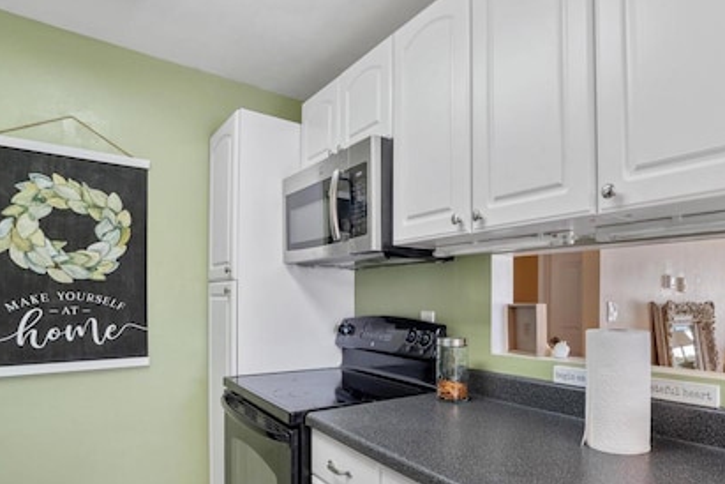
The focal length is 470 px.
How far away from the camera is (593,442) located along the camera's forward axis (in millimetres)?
1055

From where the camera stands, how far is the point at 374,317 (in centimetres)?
228

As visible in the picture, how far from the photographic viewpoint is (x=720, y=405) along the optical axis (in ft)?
3.41

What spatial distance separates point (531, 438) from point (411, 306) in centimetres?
102

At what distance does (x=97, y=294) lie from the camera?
7.60 feet

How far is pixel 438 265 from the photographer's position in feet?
6.54

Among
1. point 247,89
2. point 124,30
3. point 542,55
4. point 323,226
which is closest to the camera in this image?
point 542,55

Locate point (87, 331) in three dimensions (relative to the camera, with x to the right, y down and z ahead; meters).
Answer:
(-1.24, 0.42, 2.28)

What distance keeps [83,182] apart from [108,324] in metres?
0.66

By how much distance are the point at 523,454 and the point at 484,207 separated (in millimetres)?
671

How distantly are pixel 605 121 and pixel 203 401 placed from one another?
7.65ft

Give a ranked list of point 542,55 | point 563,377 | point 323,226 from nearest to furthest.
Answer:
point 542,55, point 563,377, point 323,226

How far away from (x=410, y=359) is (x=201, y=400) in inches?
48.7

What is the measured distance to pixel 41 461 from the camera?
7.08ft

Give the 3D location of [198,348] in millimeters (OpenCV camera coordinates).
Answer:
(-846, 570, 2539)

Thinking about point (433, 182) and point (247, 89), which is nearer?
point (433, 182)

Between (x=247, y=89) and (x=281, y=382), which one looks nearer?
(x=281, y=382)

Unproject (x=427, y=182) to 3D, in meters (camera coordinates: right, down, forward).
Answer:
(0.22, -0.19, 1.53)

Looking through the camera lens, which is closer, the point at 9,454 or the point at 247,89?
the point at 9,454

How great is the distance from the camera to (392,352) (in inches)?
81.2

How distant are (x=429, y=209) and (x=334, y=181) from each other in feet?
1.64

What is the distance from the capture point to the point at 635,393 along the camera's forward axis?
102cm

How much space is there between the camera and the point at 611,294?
1.63 meters
